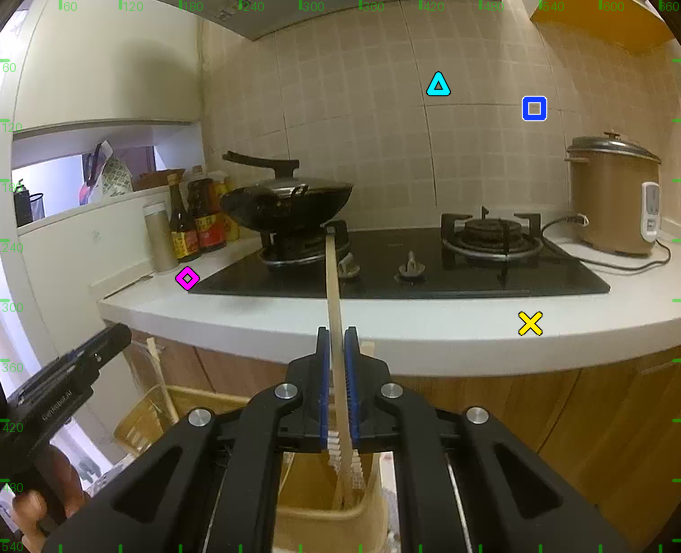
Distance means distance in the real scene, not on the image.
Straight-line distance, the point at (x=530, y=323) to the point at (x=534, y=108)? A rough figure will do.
72 centimetres
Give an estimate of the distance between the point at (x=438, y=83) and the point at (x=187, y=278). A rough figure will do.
86 centimetres
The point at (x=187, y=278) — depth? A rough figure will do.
58 centimetres
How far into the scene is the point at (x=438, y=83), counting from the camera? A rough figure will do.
62 centimetres
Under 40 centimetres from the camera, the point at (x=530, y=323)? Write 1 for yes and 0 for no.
1
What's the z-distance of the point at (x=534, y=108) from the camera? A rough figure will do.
55 centimetres
